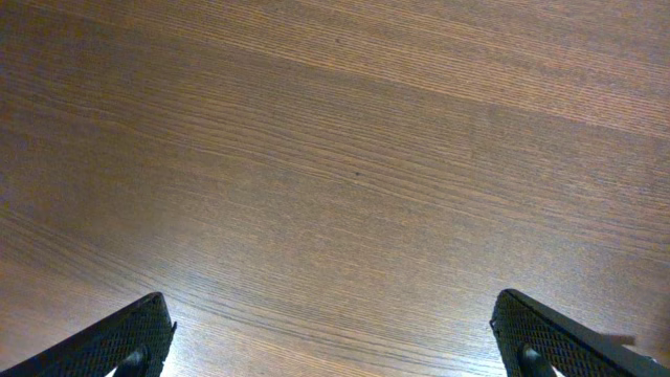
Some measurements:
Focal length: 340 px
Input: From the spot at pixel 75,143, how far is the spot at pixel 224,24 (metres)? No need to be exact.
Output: 0.21 m
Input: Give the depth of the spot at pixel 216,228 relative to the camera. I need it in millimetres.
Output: 348 mm
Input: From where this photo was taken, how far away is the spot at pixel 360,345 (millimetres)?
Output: 335 mm
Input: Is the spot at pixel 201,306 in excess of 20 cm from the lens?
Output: yes
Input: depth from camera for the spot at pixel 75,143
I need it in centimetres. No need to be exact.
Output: 36 cm
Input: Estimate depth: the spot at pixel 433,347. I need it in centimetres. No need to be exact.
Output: 33 cm
